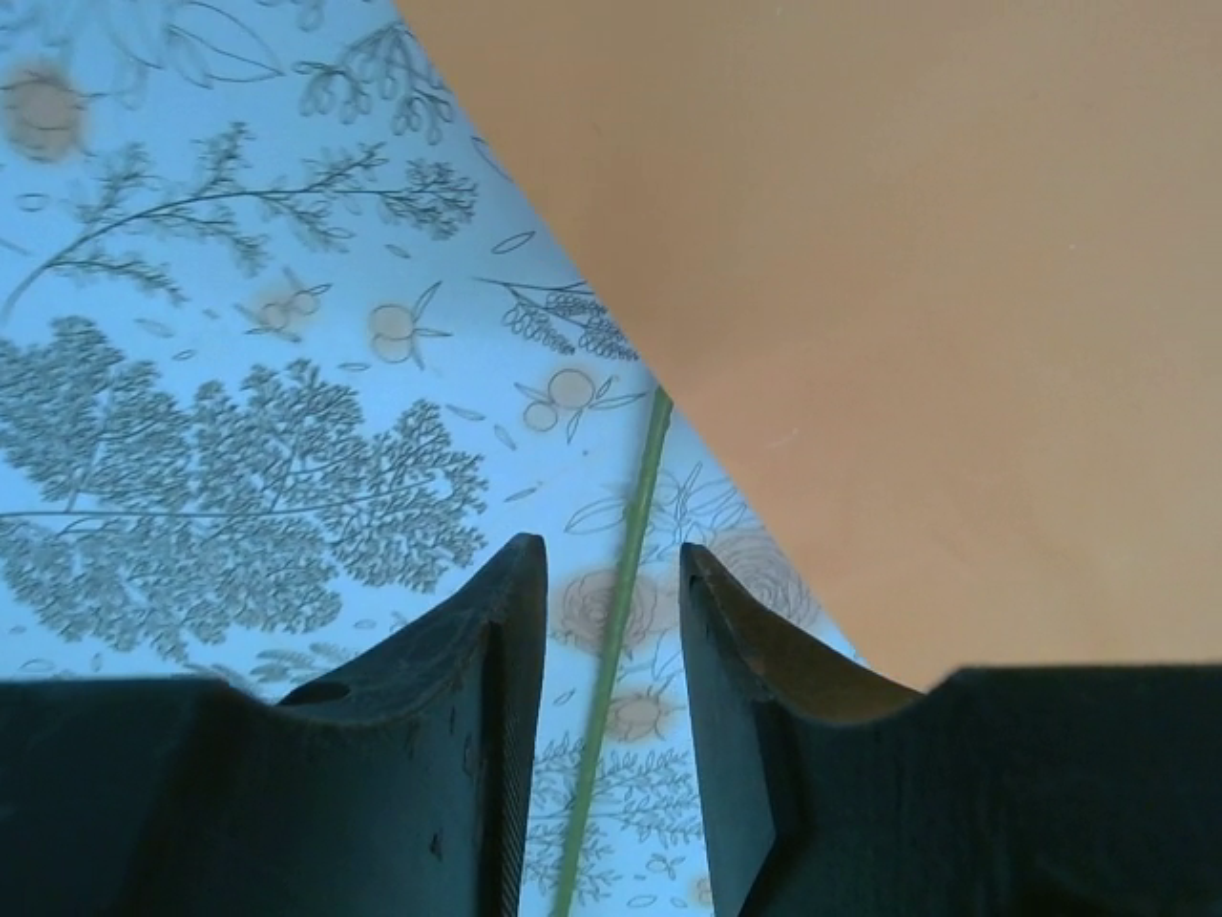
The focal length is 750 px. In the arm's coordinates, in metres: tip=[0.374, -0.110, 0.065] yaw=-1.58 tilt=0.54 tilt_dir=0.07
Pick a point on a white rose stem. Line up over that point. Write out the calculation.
White rose stem: at (659, 419)
Where the gripper would land: (621, 466)
Offset right in the image ≈ 0.009 m
Offset up in the image ≈ 0.013 m
Image right, in the arm's axes = (cos(yaw), sin(yaw)) = (cos(-1.58), sin(-1.58)) = (-0.009, -1.000)
Image up, in the arm's axes = (-sin(yaw), cos(yaw)) = (1.000, -0.009)
Move = offset right × image right + offset up × image up = 0.009 × (-0.009, -1.000) + 0.013 × (1.000, -0.009) = (0.013, -0.009) m
Target = tip + move = (0.374, -0.110) + (0.013, -0.009) = (0.387, -0.119) m
Length of the move = √(0.013² + (-0.009)²) = 0.016 m
Lined up before moving (within 0.02 m)? 0.016 < 0.02, so yes
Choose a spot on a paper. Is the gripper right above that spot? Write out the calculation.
Paper: at (902, 239)
Where the gripper would land: (621, 466)
Offset right in the image ≈ 0.064 m
Offset up in the image ≈ 0.059 m
Image right, in the arm's axes = (cos(yaw), sin(yaw)) = (cos(-1.58), sin(-1.58)) = (-0.009, -1.000)
Image up, in the arm's axes = (-sin(yaw), cos(yaw)) = (1.000, -0.009)
Move = offset right × image right + offset up × image up = 0.064 × (-0.009, -1.000) + 0.059 × (1.000, -0.009) = (0.058, -0.065) m
Target = tip + move = (0.374, -0.110) + (0.058, -0.065) = (0.432, -0.175) m
Length of the move = √(0.058² + (-0.065)²) = 0.087 m
Lined up (within 0.02 m)? 0.087 ≥ 0.02, so no
